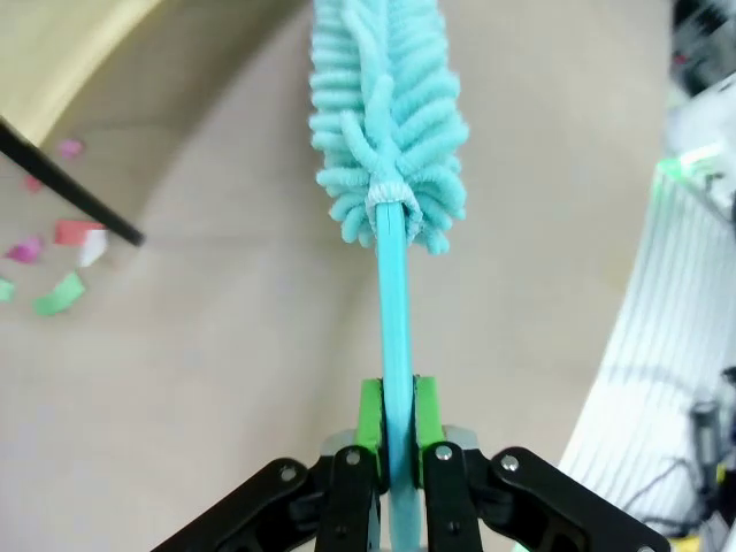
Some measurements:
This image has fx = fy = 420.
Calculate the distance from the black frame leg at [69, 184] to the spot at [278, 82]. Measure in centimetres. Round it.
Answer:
around 21 centimetres
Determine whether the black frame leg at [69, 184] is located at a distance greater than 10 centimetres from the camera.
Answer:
yes
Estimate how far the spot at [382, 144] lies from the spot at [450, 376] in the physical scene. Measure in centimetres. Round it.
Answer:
around 23 centimetres
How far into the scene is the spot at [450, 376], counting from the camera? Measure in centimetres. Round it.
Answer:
around 32 centimetres
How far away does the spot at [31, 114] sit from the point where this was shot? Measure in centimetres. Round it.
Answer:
around 13 centimetres
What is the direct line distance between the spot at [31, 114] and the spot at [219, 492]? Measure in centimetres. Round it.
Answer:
around 28 centimetres
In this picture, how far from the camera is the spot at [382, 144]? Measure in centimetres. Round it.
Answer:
around 13 centimetres
